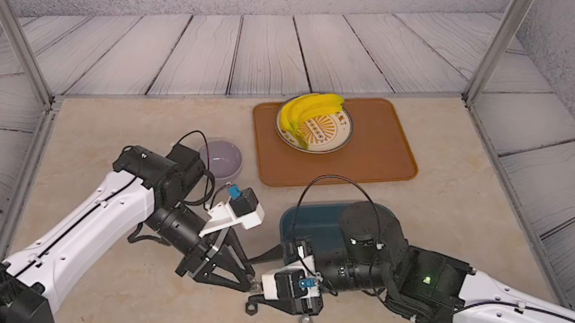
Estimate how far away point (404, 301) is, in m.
0.54
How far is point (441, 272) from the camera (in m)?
0.54
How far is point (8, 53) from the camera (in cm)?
110.2
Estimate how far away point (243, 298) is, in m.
0.88
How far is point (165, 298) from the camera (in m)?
0.89
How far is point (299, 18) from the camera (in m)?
1.08
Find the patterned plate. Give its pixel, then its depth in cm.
(317, 124), 116.0 cm
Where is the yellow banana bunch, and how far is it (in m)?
(294, 111), 1.117 m
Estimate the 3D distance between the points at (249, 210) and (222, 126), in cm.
57.1
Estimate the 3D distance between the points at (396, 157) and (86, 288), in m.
0.77
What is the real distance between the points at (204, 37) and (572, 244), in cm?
91.0
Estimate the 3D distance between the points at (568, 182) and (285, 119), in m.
0.60
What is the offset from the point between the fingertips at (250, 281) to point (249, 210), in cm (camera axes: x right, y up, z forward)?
-0.4, 11.1, -4.0
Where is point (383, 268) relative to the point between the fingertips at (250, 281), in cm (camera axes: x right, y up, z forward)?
15.7, 5.3, -11.1
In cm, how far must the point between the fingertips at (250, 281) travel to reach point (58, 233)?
29.5
